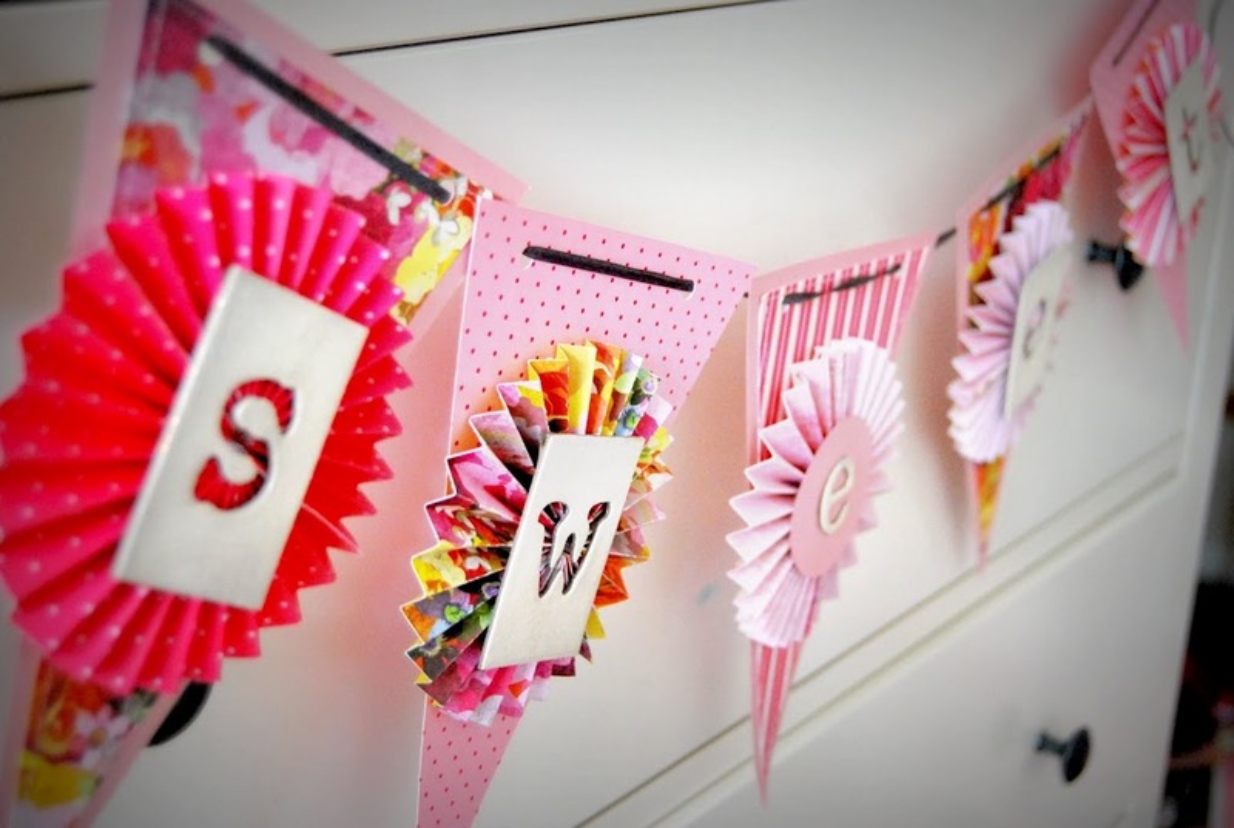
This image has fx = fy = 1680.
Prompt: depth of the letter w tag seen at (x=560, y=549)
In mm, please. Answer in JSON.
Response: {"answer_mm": 543}

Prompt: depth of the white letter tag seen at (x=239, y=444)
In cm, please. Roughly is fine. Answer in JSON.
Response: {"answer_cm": 46}

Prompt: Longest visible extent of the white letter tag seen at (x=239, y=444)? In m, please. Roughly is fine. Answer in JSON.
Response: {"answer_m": 0.09}

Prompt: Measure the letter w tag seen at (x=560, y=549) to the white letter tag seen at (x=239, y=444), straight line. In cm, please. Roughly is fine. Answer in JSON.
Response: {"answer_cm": 12}

